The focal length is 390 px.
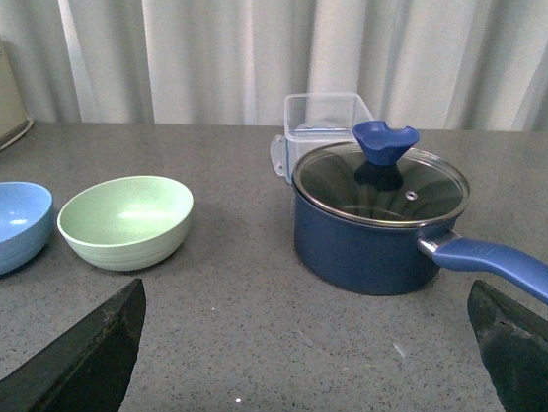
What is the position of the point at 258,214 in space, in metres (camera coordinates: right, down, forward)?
(-0.020, 0.011, 0.483)

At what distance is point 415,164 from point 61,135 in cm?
62.2

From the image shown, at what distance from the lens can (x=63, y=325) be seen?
33.1 cm

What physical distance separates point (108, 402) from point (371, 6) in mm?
707

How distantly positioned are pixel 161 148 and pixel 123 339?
0.609 meters

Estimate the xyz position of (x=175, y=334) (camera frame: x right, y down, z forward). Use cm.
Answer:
(-8.2, 10.6, 32.4)

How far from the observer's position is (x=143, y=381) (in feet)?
0.943

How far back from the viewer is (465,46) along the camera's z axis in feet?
2.179

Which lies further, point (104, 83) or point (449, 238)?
point (104, 83)

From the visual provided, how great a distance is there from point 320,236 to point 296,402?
0.445 feet

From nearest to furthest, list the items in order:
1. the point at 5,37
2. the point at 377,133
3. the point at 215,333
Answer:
the point at 215,333, the point at 377,133, the point at 5,37

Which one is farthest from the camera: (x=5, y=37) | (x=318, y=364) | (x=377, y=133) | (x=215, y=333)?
(x=5, y=37)

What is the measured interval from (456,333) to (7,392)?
1.111ft

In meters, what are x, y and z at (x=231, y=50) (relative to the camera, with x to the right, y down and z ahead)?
(-0.076, -0.279, 0.700)

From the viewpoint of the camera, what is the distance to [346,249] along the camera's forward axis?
0.337 meters

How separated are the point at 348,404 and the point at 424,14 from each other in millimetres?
613

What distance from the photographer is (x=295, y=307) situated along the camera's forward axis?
351mm

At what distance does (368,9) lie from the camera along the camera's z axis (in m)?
0.649

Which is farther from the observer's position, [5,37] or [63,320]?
[5,37]

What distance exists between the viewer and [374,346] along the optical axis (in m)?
0.317

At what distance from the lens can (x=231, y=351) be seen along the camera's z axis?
0.311 metres

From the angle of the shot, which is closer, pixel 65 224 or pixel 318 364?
pixel 318 364

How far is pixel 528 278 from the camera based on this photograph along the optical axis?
0.249 m
